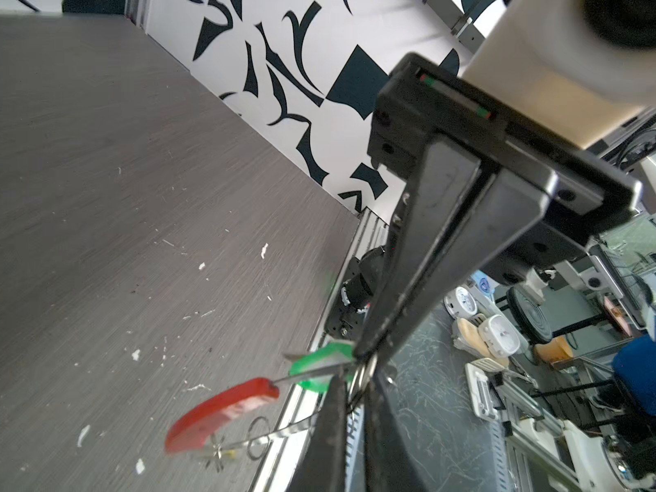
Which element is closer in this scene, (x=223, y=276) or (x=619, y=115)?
(x=619, y=115)

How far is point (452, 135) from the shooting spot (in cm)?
9.1

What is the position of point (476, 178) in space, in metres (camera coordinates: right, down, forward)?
(0.052, -0.022, 0.092)

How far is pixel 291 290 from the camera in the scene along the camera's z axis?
1.681ft

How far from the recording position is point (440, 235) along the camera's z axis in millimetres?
90

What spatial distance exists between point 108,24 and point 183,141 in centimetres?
32.6

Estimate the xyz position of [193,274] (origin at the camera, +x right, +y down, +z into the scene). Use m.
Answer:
(-0.198, 0.039, 0.434)

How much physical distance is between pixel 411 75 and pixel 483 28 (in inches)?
23.16

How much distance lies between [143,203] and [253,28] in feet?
1.544

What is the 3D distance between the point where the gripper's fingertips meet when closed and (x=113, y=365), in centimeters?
34.9

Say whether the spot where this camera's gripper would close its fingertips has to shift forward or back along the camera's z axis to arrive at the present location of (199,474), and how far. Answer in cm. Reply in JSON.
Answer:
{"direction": "forward", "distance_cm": 22.7}

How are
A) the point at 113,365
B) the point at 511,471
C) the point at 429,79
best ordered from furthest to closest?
1. the point at 511,471
2. the point at 113,365
3. the point at 429,79

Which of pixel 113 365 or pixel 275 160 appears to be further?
pixel 275 160

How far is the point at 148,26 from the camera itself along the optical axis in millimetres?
720

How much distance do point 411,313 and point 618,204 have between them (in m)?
0.082

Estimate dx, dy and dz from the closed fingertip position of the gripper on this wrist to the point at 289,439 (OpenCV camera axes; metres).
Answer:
(-0.058, 0.194, 0.288)

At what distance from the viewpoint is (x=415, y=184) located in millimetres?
93

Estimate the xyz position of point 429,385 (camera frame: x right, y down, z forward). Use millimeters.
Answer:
(212, 269, 562)

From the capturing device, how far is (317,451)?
6.7 cm

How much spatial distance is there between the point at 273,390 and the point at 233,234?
1.412 feet

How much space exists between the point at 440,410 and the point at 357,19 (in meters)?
0.776

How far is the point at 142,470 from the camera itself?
0.996 feet

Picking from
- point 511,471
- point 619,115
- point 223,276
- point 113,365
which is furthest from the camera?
point 511,471

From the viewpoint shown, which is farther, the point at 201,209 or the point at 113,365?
the point at 201,209

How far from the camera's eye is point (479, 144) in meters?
0.089

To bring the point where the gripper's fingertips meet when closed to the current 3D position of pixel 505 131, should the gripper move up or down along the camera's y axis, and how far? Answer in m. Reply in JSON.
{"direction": "up", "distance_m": 0.085}

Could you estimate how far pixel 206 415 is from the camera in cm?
11.4
